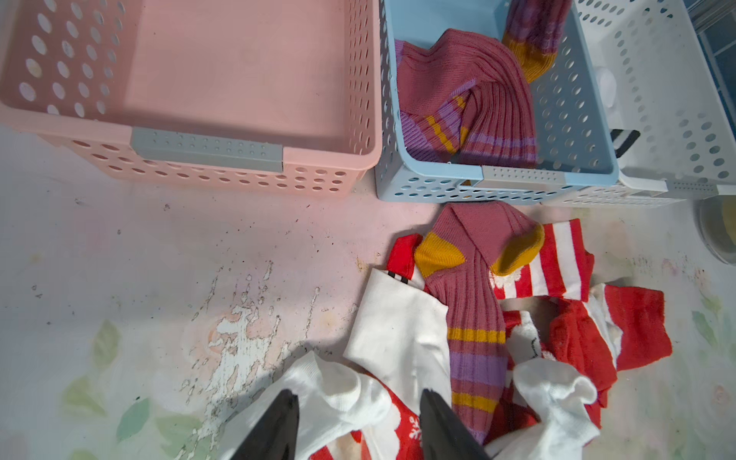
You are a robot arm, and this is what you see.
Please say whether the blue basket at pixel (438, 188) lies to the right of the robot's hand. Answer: Yes
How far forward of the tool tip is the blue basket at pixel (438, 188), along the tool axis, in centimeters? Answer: 17.0
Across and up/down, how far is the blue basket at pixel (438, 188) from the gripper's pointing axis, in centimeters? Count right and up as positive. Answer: 7.2, 2.5
